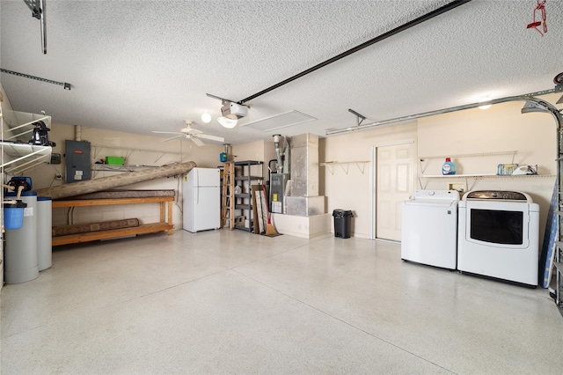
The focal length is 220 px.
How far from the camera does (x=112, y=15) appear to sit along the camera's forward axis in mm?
1664

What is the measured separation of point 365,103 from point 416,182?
1931 millimetres

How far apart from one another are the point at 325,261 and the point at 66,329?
10.4 ft

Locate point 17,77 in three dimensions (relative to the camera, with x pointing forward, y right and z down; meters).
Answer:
(2.59, -3.07, -1.28)

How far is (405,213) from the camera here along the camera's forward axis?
147 inches

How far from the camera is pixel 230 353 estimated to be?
5.50 feet

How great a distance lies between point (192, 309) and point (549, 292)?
406cm

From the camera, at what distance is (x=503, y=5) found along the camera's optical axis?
1.58 metres

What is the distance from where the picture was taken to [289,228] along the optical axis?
5773mm

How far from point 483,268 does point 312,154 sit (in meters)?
3.93

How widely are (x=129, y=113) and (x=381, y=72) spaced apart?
4134 millimetres

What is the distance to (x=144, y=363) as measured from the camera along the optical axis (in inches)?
62.1

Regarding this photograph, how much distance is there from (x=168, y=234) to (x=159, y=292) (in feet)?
11.4

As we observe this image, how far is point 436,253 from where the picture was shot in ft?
11.1

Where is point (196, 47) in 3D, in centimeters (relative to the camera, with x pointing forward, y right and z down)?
(205, -78, -129)

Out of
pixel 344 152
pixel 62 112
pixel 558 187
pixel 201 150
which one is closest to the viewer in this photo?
pixel 558 187

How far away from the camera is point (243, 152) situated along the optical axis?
7.33 metres

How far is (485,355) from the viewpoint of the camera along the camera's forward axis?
1670mm

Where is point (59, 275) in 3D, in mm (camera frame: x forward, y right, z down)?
(3115, -3102, 1223)

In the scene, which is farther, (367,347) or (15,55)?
(15,55)

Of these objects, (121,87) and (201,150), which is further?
(201,150)

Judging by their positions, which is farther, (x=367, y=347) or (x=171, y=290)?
(x=171, y=290)

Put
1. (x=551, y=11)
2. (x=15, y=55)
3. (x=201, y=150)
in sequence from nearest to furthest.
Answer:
(x=551, y=11) → (x=15, y=55) → (x=201, y=150)
